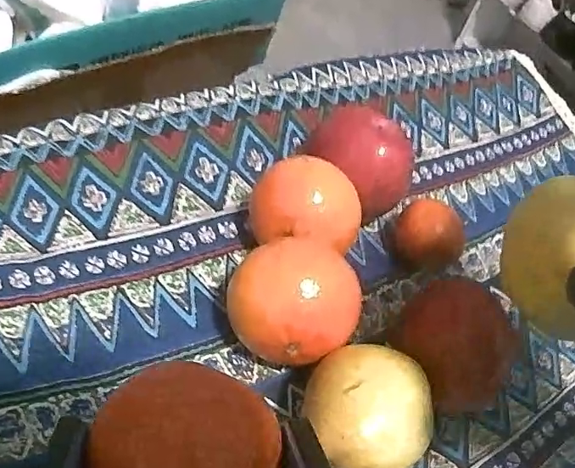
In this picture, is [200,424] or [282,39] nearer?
[200,424]

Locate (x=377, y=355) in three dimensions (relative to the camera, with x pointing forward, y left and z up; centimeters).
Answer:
(23.6, -4.3, -5.5)

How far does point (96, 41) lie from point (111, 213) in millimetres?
216

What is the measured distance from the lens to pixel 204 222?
12.18 inches

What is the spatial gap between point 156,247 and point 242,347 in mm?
75

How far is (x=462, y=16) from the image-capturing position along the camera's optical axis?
139.9cm

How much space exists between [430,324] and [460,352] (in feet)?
0.068

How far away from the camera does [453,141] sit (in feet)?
1.400

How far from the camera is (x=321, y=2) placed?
1213 mm

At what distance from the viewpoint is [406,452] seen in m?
0.214

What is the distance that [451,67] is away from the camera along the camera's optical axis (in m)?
0.457

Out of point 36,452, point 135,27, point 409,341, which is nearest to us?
point 36,452

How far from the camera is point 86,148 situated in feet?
0.974

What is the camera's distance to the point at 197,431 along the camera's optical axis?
0.314 ft

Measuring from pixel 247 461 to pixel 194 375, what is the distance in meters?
0.022

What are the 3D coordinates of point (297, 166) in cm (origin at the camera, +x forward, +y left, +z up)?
(28.2, -0.6, 3.6)

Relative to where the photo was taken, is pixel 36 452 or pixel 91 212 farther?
pixel 91 212

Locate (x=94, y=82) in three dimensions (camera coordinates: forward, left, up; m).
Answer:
(0.454, 0.175, 0.147)

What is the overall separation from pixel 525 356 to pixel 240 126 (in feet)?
0.820

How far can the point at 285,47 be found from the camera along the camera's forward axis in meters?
1.055

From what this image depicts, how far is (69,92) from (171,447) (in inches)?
16.91

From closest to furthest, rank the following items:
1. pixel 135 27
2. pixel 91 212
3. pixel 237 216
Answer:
pixel 91 212 < pixel 237 216 < pixel 135 27

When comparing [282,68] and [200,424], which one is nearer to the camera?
[200,424]
